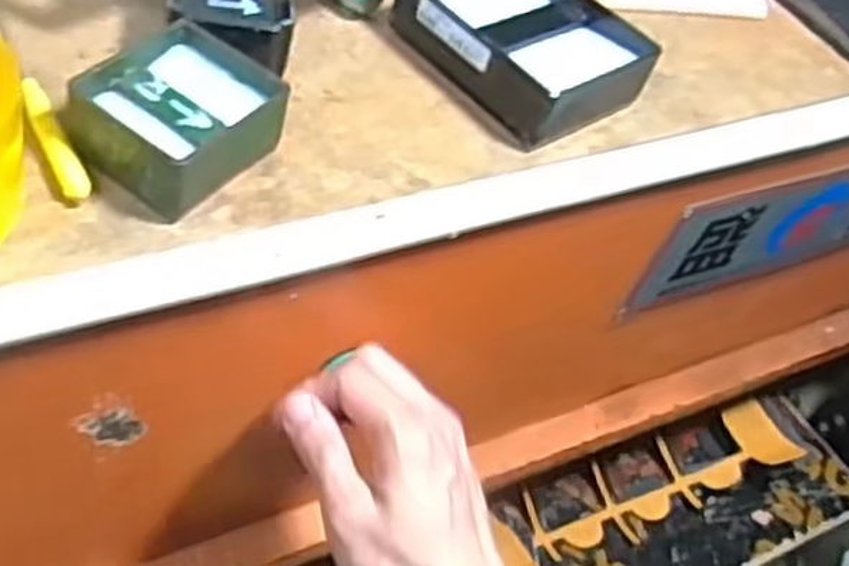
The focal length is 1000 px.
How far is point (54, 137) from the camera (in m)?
0.421
